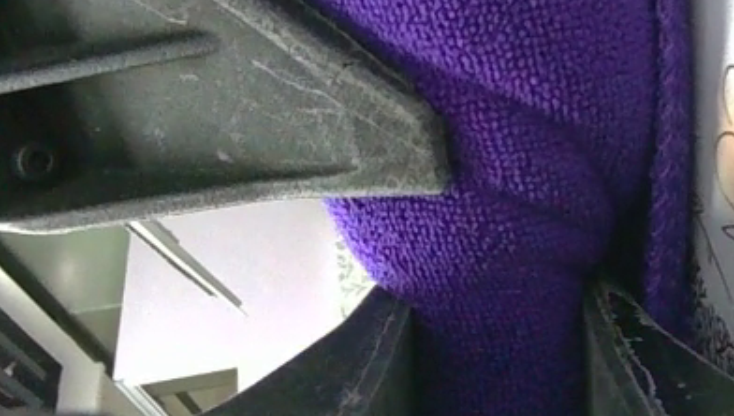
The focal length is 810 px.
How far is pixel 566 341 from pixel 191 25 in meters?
0.069

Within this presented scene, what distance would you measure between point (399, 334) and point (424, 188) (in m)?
0.019

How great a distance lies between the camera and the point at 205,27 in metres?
0.109

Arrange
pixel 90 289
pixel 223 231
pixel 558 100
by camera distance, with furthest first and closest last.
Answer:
pixel 90 289 > pixel 223 231 > pixel 558 100

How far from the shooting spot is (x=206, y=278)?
114.4 cm

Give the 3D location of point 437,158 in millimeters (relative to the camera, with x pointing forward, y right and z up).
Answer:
(104, 9, 6)

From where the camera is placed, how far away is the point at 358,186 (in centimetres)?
10.9

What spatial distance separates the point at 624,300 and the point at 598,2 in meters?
0.042

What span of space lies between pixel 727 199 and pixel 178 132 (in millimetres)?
77

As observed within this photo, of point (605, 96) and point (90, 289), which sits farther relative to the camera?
point (90, 289)

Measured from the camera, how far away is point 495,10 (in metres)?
0.097

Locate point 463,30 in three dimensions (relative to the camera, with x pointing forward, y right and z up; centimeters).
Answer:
(9.9, 1.2, 2.2)

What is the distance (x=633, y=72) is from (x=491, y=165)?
2.3 centimetres

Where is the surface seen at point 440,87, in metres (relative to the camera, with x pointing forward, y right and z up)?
(0.103, 0.010, 0.015)

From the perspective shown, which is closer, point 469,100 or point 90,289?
point 469,100

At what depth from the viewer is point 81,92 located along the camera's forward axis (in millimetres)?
130

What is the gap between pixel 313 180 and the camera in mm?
112

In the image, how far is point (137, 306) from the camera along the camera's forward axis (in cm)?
296.6

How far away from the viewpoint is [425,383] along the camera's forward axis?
0.115 meters

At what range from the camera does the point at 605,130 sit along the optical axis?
10.6cm

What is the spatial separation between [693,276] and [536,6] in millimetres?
52

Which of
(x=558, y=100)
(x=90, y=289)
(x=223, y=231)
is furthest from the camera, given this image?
(x=90, y=289)

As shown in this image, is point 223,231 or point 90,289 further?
point 90,289
